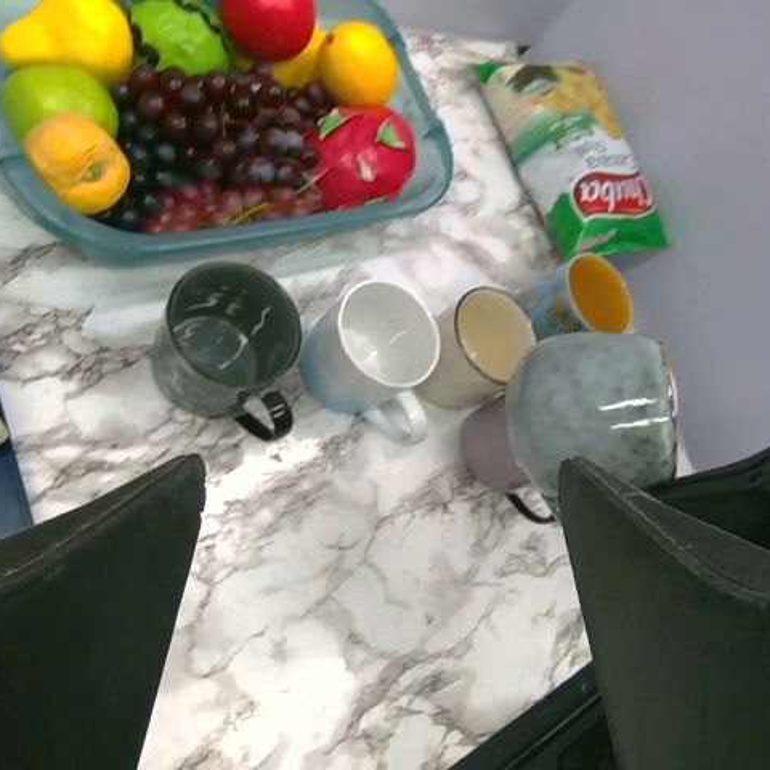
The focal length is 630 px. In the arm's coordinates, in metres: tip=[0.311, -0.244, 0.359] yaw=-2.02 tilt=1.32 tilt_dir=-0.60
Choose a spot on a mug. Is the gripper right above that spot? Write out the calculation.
Mug: pixel (372, 348)
Spot straight below the gripper: (139, 591)
Offset right in the picture: about 0.152 m
Offset up in the picture: about 0.207 m
Picture right, in the arm's axes = (cos(yaw), sin(yaw)) = (cos(-2.02), sin(-2.02)) = (-0.434, -0.901)
Picture up, in the arm's axes = (-sin(yaw), cos(yaw)) = (0.901, -0.434)
Move = offset right * picture right + offset up * picture up = 0.152 * (-0.434, -0.901) + 0.207 * (0.901, -0.434) = (0.121, -0.227) m
Goal = tip + move = (0.311, -0.244) + (0.121, -0.227) = (0.432, -0.471) m
Distance to move = sqrt(0.121^2 + (-0.227)^2) = 0.257 m
Lined up (within 0.02 m)? 0.257 >= 0.02, so no
